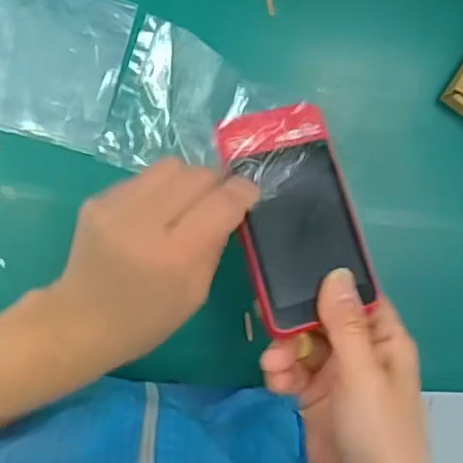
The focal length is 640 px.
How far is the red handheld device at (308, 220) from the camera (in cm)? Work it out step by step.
Edge pixels: (248, 113), (313, 328)
Real size ~ 11.8 cm
Apparent size = sqrt((313 - 248)**2 + (328 - 113)**2) = 225 px
Depth = focal length * real size / apparent size = 640 * 11.8 / 225 = 33.6 cm
